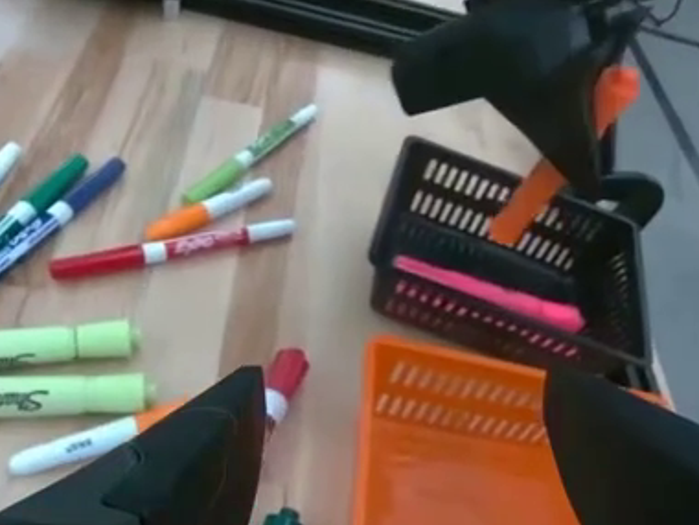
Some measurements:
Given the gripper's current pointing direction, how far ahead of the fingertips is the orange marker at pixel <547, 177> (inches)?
8.2 in
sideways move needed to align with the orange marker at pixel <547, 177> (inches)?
Right: 3.6 in
